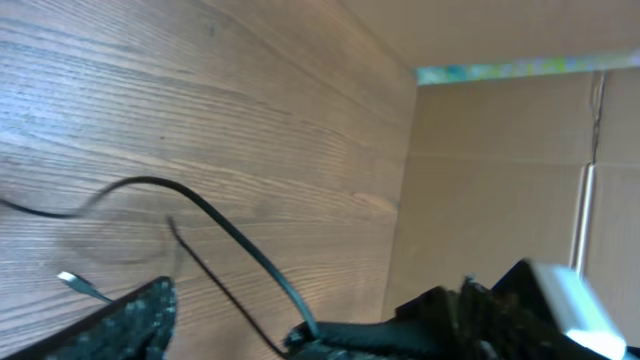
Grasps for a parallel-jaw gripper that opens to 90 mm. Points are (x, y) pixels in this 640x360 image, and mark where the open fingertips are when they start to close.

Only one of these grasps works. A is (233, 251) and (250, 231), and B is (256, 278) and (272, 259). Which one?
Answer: A

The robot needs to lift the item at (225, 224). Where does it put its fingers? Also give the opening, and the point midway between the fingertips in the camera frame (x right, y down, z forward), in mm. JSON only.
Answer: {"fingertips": [[228, 243], [241, 225]], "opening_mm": 36, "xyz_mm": [-137, 85, 517]}

